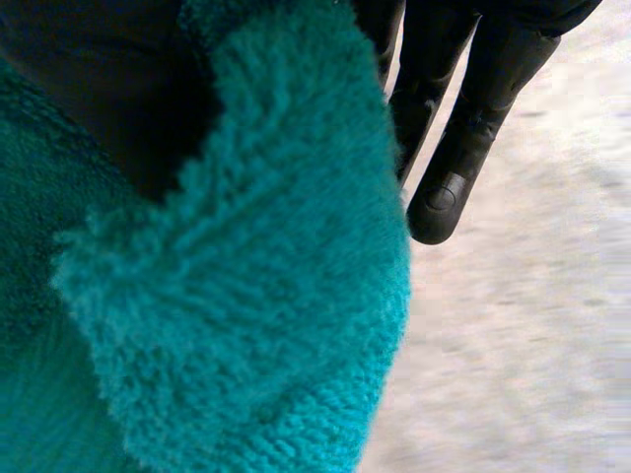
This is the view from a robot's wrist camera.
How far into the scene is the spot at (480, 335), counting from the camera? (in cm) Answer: roughly 45.5 centimeters
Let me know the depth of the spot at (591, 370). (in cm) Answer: roughly 42.3 centimeters
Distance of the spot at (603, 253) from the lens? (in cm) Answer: roughly 45.2 centimeters
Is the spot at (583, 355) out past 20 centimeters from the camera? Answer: yes
